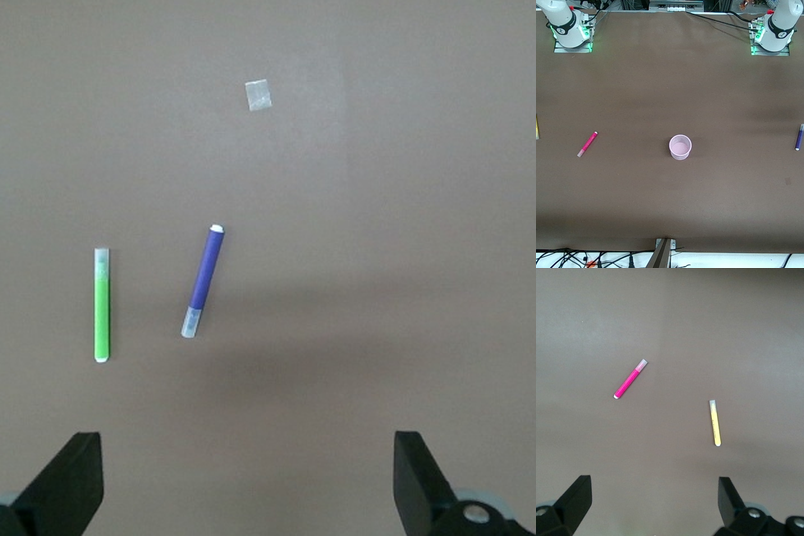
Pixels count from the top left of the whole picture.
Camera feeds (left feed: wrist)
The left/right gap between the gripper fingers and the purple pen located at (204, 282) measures 75 mm to the left.
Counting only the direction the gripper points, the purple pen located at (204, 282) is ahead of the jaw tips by 391 mm.
